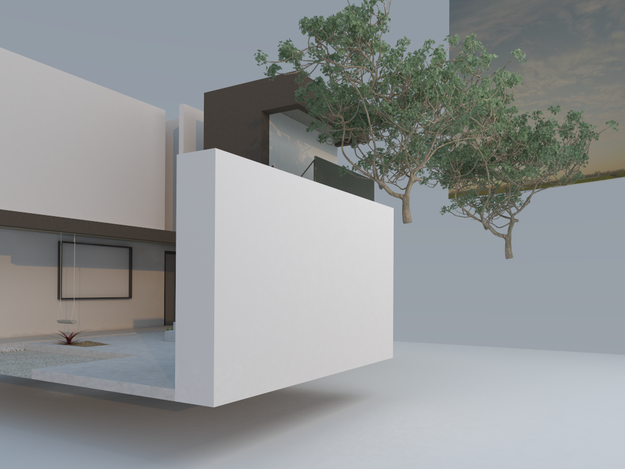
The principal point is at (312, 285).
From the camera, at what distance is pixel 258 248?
5.47 meters

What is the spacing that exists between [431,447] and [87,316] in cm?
933

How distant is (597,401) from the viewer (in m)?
8.35

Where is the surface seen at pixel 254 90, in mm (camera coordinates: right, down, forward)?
(-1326, -4477, 12392)

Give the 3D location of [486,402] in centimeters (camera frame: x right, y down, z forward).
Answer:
(266, 179, 821)

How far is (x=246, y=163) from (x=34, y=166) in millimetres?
8113

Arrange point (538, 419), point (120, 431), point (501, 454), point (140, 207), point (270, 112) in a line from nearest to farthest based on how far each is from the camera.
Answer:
point (501, 454), point (120, 431), point (538, 419), point (270, 112), point (140, 207)

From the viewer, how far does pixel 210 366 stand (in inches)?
194

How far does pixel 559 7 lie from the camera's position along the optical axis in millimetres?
19648

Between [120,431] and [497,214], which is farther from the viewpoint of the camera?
[497,214]

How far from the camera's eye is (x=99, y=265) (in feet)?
41.8

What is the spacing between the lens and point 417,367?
39.0ft

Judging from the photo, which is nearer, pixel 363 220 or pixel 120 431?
pixel 120 431

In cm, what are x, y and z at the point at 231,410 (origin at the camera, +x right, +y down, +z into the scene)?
(-114, 176, 762)

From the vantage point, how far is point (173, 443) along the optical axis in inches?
235

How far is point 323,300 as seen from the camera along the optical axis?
662cm

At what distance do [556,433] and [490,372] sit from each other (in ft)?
15.5

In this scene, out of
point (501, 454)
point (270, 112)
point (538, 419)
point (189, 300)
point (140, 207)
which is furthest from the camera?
point (140, 207)

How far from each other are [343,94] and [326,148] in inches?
211

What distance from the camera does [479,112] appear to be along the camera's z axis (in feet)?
36.9

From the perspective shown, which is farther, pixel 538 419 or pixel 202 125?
pixel 202 125

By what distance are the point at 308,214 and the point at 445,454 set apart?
3039mm

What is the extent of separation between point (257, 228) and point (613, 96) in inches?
697
